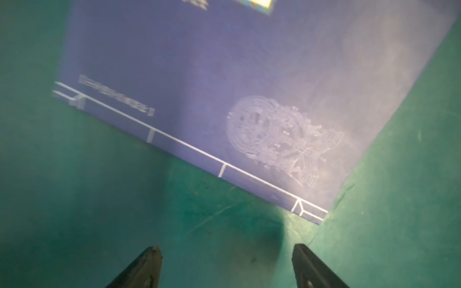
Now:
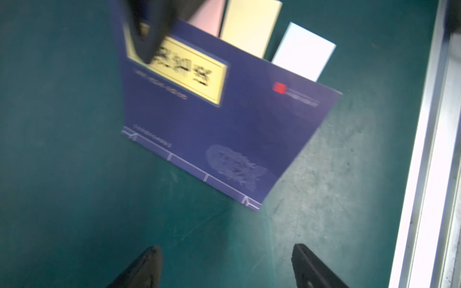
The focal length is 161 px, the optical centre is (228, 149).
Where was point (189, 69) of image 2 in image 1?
moved
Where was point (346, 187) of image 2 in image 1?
out of view
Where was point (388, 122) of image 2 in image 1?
out of view
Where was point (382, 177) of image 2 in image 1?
out of view
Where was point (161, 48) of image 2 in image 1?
out of view
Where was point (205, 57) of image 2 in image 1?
moved
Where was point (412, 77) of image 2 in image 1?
out of view
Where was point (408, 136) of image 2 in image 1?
out of view
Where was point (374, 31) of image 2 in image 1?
out of view
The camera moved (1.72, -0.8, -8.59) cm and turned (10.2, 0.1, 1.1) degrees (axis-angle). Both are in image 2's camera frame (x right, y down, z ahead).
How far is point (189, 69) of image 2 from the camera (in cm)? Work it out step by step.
Match in image 1: it moved, so can't triangulate
Estimated depth ≈ 12.2 cm
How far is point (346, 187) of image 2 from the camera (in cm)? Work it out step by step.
Match in image 1: out of view, so can't triangulate
Estimated depth ≈ 17.8 cm
